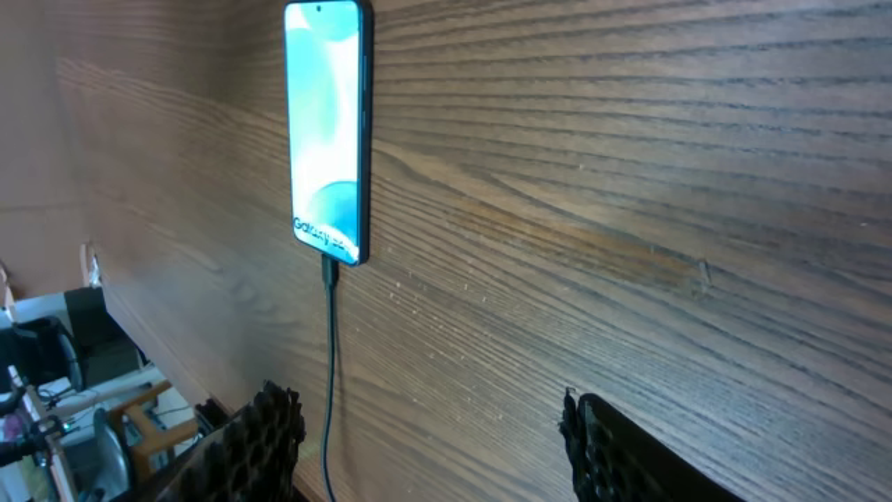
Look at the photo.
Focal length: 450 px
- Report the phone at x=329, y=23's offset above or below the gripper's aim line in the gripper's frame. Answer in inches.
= 3.2 up
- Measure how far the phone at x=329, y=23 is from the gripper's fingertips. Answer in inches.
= 9.4
